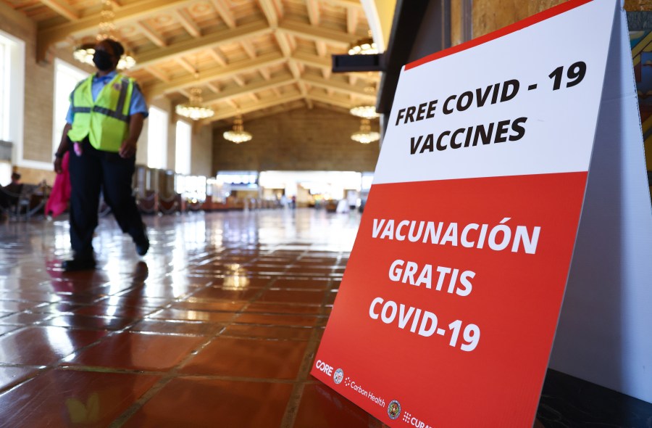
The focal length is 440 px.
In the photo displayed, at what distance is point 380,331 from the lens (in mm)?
762

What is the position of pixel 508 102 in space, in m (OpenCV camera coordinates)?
(0.30, -0.18, 0.72)

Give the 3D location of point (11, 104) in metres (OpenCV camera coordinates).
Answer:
(-7.69, -2.66, 10.72)

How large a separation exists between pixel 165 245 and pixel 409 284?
3181 mm

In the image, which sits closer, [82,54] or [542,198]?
[542,198]

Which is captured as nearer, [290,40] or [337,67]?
[337,67]

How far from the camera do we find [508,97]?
0.72 m

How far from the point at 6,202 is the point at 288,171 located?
1735cm

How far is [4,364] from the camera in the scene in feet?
3.04

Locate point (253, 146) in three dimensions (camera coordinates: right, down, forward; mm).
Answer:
(-4053, -3771, 24438)

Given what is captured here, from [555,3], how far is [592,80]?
458 mm

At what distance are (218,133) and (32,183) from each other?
14228mm

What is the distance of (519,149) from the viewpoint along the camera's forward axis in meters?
0.67

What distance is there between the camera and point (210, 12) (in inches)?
492

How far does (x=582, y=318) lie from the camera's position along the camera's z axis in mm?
792

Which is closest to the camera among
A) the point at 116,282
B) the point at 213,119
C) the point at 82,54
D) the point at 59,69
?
the point at 116,282

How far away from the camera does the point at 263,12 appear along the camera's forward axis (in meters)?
13.2

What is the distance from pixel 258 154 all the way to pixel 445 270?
24.2 metres

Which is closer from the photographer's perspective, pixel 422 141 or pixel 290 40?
pixel 422 141

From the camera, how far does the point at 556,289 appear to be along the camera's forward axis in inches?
21.8

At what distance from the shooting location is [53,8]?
10.3 metres

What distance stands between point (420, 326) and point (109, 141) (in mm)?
2039

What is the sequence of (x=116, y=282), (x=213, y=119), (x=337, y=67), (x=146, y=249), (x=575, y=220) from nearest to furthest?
(x=575, y=220)
(x=116, y=282)
(x=146, y=249)
(x=337, y=67)
(x=213, y=119)
